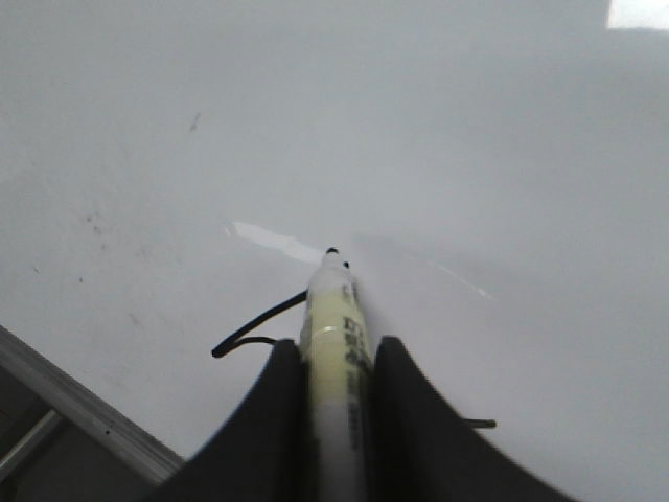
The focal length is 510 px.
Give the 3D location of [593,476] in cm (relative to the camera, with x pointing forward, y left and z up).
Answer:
(16.1, -7.9, -7.3)

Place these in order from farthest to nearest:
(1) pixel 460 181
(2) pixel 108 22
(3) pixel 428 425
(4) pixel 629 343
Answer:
(2) pixel 108 22, (1) pixel 460 181, (4) pixel 629 343, (3) pixel 428 425

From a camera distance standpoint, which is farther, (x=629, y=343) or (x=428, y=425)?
(x=629, y=343)

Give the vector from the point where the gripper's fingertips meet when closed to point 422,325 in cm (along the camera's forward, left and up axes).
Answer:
(7.0, -3.0, 0.1)

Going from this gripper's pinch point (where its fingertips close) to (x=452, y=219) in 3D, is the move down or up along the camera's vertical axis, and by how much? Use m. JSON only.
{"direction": "up", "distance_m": 0.039}

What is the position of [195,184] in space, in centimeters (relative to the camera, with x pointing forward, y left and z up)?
(24.0, 6.7, 2.6)

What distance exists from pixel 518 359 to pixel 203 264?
0.464ft

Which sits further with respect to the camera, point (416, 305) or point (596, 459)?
point (416, 305)

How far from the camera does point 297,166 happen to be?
21.4cm

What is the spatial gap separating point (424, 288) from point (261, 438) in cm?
12.1

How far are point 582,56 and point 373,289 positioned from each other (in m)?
0.106

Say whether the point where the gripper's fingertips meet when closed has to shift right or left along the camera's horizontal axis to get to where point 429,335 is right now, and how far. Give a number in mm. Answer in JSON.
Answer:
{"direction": "right", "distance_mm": 32}

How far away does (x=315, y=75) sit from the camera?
212 mm

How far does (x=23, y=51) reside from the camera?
0.306 m

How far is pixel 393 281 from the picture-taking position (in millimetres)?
193

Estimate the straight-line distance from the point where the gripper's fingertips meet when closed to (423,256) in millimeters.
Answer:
81

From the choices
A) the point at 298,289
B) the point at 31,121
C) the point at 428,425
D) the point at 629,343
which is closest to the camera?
the point at 428,425

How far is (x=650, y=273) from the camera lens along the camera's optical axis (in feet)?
0.509

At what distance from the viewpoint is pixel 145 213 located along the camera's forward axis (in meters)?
0.253

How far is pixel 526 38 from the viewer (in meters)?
0.174

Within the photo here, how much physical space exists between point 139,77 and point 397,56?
13.9 cm

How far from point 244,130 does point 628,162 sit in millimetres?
151

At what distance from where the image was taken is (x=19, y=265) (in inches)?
11.83

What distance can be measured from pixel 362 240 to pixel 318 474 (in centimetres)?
12.0

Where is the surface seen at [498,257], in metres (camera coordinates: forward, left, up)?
(0.176, -0.054, -0.006)

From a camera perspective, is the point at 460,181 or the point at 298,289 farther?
the point at 298,289

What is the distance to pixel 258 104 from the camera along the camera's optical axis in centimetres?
22.5
